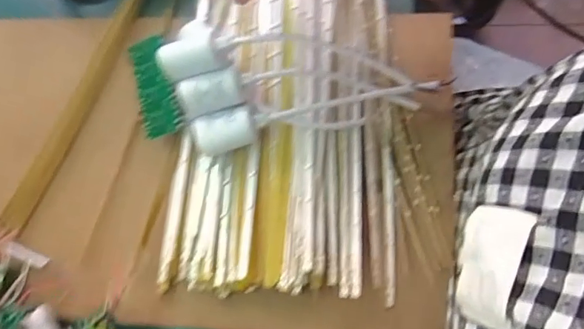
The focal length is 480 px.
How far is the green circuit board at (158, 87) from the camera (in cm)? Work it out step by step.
Edges: (143, 39), (166, 135)
Actual span ≈ 8.0 cm
Span in the image = √((166 - 143)² + (135 - 39)²) = 99 px
Distance = focal length · actual span / span in the image = 480 · 8.0 / 99 = 38.8 cm
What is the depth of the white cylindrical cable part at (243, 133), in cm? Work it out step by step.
Edges: (192, 135), (438, 83)
Actual span ≈ 19.3 cm
Span in the image = √((438 - 192)² + (135 - 83)²) = 251 px
Distance = focal length · actual span / span in the image = 480 · 19.3 / 251 = 36.9 cm
